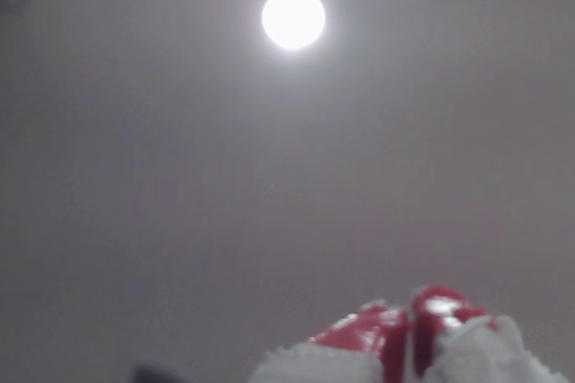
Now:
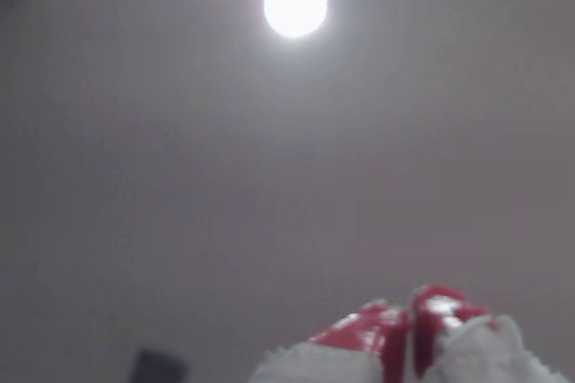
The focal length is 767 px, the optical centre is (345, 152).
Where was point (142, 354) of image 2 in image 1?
[139, 371]
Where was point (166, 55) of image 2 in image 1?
[164, 65]
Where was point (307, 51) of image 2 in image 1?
[305, 60]
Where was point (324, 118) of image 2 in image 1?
[321, 128]
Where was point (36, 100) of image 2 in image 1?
[34, 109]
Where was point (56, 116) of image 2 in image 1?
[54, 126]
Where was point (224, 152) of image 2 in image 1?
[222, 162]
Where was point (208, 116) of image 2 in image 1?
[206, 126]
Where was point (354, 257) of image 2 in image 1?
[351, 267]
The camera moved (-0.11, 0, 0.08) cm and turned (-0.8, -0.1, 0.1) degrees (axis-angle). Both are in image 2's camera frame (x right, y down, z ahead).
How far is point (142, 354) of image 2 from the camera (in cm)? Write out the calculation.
Match in image 1: (139, 371)
Lens distortion: too large to triangulate
Estimated depth ~ 95.2 cm
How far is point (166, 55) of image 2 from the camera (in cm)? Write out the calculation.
Match in image 1: (164, 65)
Lens distortion: too large to triangulate
Estimated depth ~ 100.4 cm
